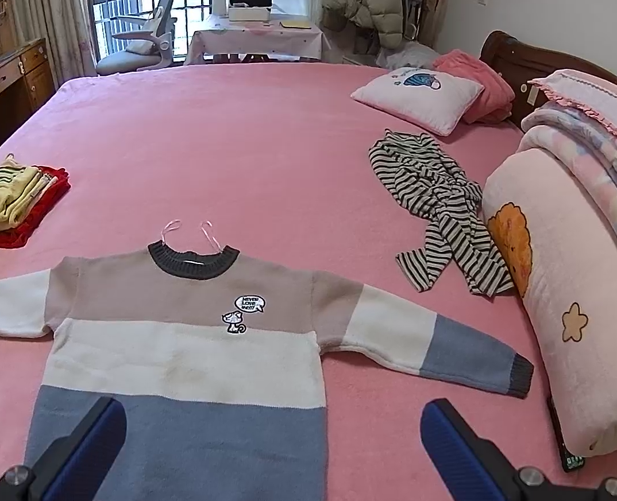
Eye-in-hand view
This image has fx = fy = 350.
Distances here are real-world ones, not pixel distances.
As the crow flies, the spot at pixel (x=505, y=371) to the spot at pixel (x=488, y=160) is 75.8 centimeters.
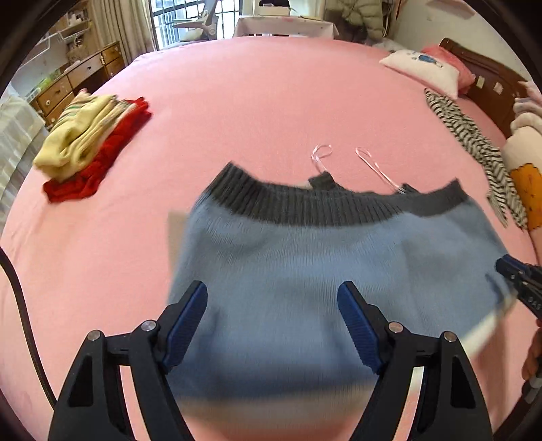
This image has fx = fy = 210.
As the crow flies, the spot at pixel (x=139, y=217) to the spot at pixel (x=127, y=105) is 25.6 centimeters.
